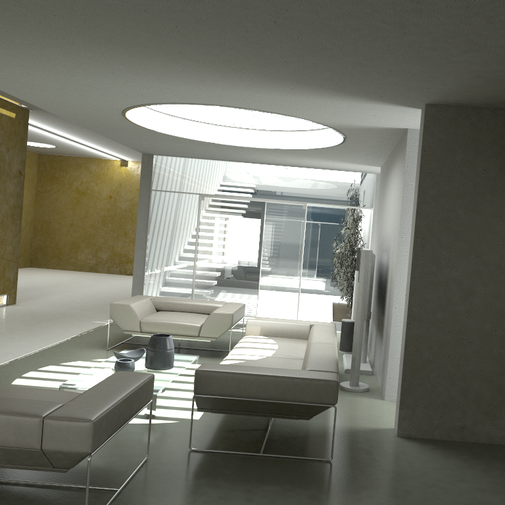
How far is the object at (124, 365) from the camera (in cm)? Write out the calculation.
Endpoints: (114, 364), (134, 364)
True size: about 18.3 cm
Apparent size = 134 - 114 = 20 px
Focal length: about 580 px
Distance = focal length * true size / apparent size = 580 * 18.3 / 20 = 530.7 cm
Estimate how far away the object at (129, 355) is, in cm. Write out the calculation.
Endpoints: (114, 355), (145, 352)
True size: about 30.6 cm
Apparent size = sqrt((145 - 114)^2 + (355 - 352)^2) = 31 px
Distance = focal length * true size / apparent size = 580 * 30.6 / 31 = 572.5 cm
